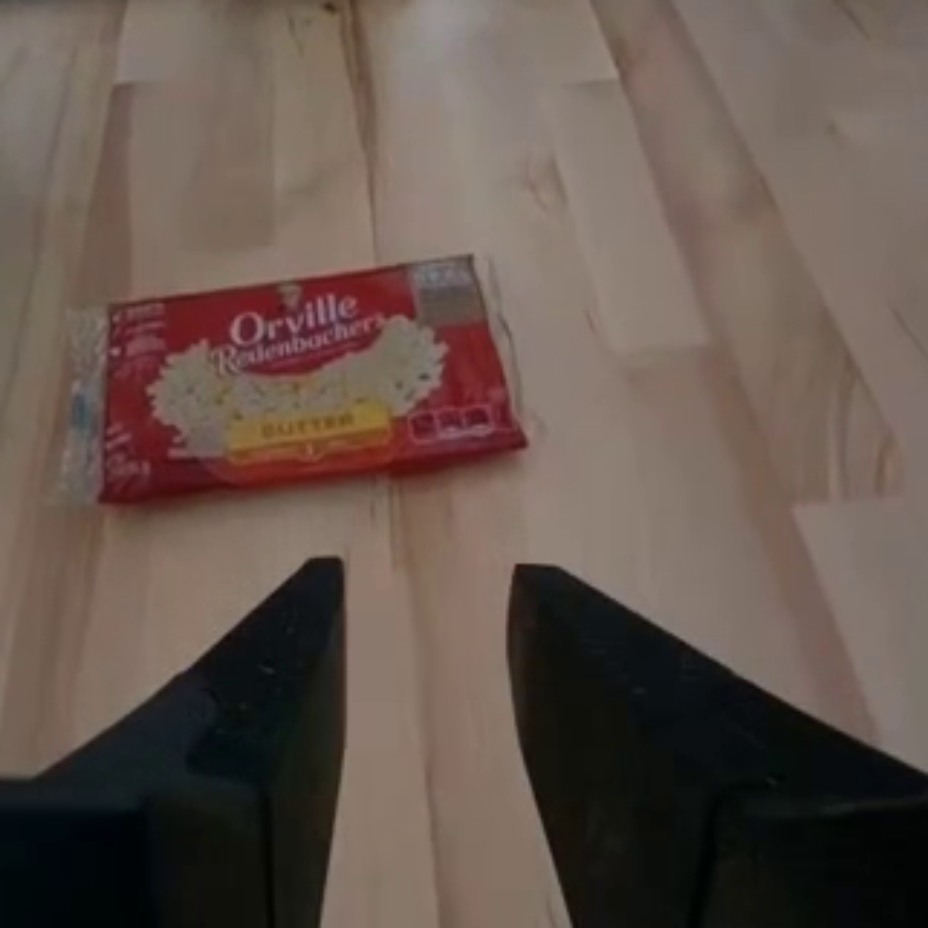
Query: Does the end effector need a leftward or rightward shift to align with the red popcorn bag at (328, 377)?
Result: Left, that's it.
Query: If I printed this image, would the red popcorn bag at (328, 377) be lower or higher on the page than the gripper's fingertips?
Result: In the image, the red popcorn bag at (328, 377) appears higher than the gripper's fingertips.
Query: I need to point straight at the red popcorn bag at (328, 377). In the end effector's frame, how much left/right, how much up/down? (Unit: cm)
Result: You'd move 2.2 centimetres to the left and 4.5 centimetres down.
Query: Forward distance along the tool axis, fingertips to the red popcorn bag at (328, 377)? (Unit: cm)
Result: 25.9 centimetres more.
